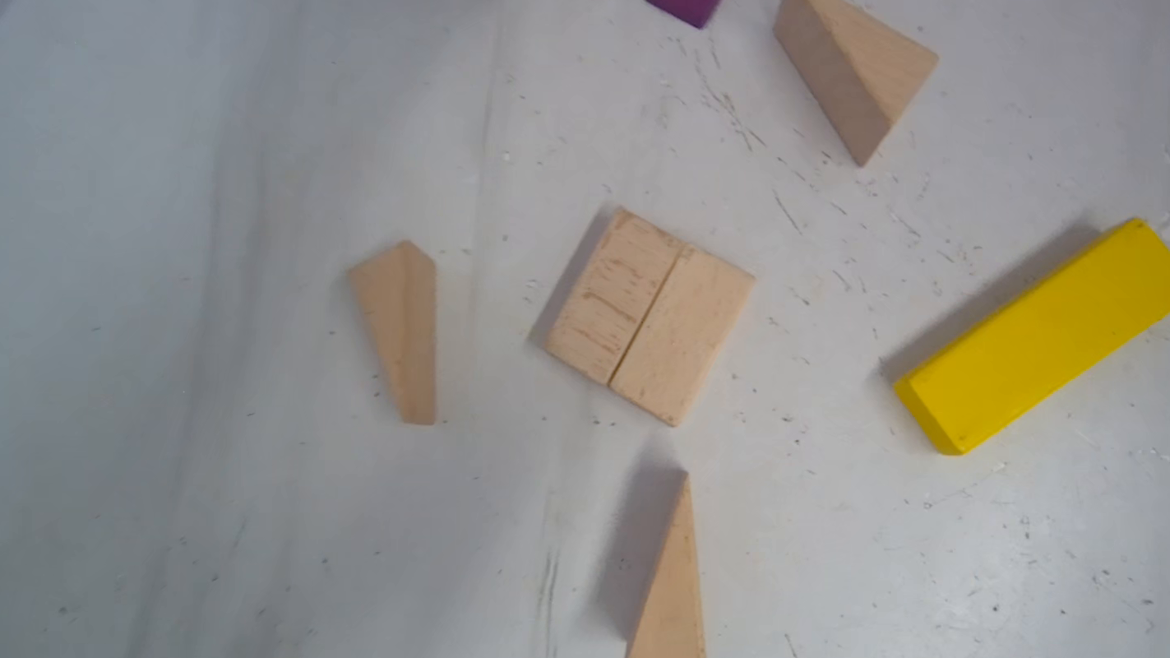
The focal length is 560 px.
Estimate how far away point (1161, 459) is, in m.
0.190
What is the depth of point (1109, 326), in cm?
18.3
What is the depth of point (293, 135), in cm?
25.5
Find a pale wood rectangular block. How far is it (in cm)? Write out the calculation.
Location: (634, 254)
Endpoints: (573, 367), (651, 225)
Span in the image = sqrt((651 - 573)^2 + (367 - 225)^2) = 162 px
Physical span: about 5.8 cm
Distance from the camera = focal length * physical span / span in the image = 560 * 5.8 / 162 = 20.0 cm
